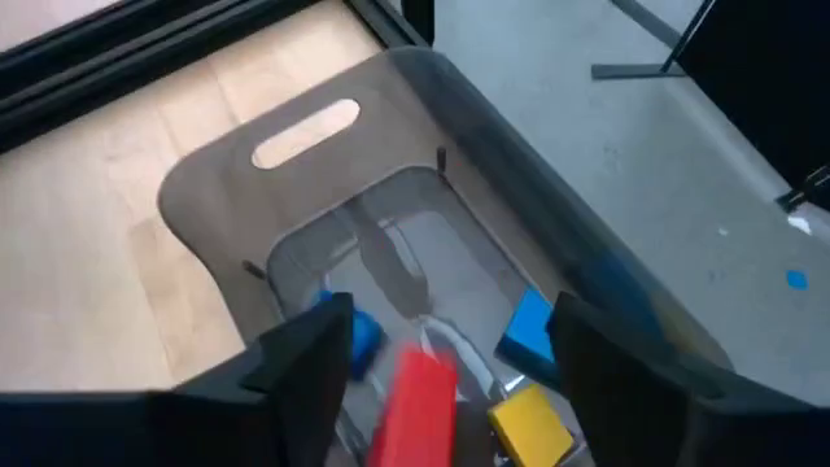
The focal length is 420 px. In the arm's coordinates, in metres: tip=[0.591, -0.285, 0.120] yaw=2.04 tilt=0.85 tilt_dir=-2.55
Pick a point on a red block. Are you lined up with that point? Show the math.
Red block: pixel (413, 400)
Where the gripper would land if lowered vertically: (467, 376)
Gap right in the picture ≈ -0.023 m
Gap up in the picture ≈ -0.014 m
Picture right, in the arm's axes = (cos(yaw), sin(yaw)) = (cos(2.04), sin(2.04)) = (-0.452, 0.892)
Picture up, in the arm's axes = (-sin(yaw), cos(yaw)) = (-0.892, -0.452)
Move = gap right × picture right + gap up × picture up = -0.023 × (-0.452, 0.892) + (-0.014) × (-0.892, -0.452) = (0.023, -0.014) m
Target = tip + move = (0.591, -0.285) + (0.023, -0.014) = (0.614, -0.299) m
Distance to move = √(0.023² + (-0.014)²) = 0.027 m
Lined up (within 0.02 m)? 0.027 ≥ 0.02, so no
